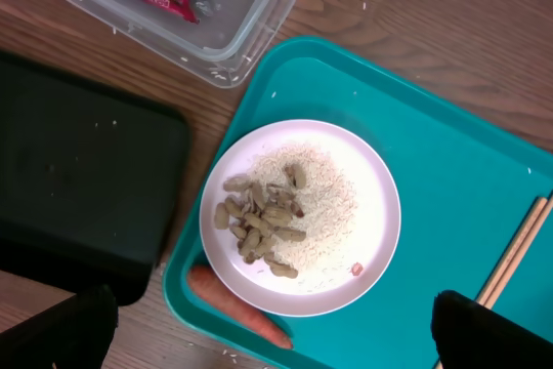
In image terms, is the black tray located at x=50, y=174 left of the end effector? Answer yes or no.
Yes.
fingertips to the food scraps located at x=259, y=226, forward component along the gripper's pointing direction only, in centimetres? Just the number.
18.7
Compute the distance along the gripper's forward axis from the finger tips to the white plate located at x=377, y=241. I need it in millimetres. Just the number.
195
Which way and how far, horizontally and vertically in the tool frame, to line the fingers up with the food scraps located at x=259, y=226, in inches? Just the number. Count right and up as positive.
(-0.5, -3.8)
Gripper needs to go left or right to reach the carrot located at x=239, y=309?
left
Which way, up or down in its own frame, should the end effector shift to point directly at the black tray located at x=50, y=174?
down
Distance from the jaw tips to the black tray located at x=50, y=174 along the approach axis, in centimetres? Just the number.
22.2
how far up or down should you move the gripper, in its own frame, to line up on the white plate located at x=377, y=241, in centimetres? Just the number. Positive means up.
-11.8
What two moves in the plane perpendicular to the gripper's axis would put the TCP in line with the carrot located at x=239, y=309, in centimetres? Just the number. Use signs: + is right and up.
(-3.4, -17.3)
